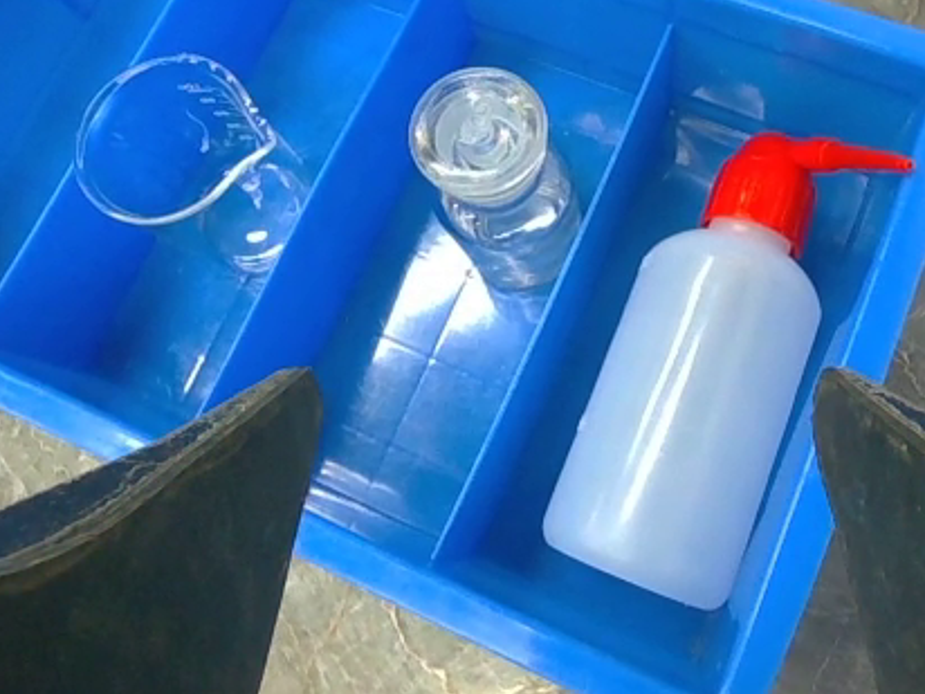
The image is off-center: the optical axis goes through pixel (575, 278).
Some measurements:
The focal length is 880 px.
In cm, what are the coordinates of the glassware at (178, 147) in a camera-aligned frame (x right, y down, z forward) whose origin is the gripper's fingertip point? (-14.6, -6.9, 17.6)
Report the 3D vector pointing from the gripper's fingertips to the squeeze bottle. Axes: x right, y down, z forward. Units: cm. (2.5, 4.1, 9.6)
